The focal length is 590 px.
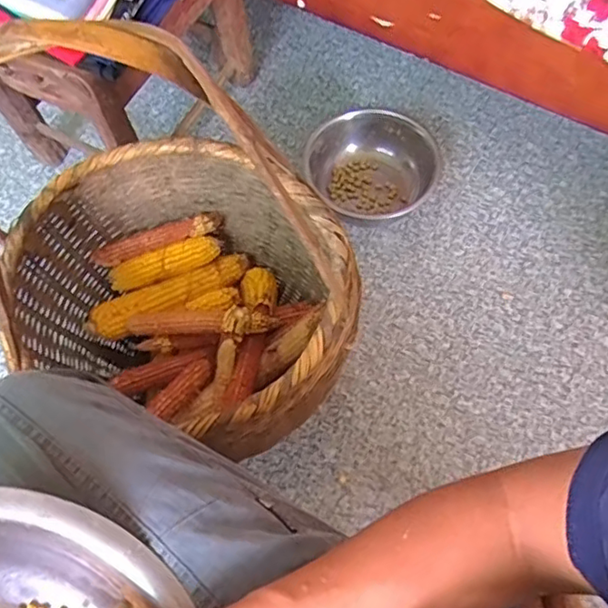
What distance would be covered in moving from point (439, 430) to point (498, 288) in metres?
0.261

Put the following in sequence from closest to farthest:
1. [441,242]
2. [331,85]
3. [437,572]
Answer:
[437,572], [441,242], [331,85]

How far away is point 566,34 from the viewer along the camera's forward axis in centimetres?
80.1

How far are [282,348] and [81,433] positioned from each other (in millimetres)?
361

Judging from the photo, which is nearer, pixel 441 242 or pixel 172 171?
pixel 172 171

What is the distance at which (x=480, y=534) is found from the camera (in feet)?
1.192

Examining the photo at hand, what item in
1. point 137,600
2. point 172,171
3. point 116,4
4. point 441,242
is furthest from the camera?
point 441,242

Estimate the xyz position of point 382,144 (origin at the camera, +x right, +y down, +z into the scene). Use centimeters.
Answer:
(14.0, -28.3, 104.8)

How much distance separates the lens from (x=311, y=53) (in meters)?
1.195

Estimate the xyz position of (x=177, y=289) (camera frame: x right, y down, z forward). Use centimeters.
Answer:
(-18.5, -2.2, 86.1)

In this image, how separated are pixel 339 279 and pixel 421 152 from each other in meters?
0.474

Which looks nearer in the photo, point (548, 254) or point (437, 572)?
point (437, 572)

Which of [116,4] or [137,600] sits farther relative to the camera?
[116,4]

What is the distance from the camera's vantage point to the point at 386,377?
906 millimetres

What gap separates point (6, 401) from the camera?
458 mm

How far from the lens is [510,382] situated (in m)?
0.897

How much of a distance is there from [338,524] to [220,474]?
0.415 meters

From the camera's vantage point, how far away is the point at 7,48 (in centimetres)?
35.8

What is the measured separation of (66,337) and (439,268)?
587 mm

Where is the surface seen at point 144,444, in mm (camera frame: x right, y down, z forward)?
(-121, 106, 448)

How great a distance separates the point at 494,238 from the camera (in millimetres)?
1007

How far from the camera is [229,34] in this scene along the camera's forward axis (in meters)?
1.043

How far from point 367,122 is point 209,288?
1.355 ft
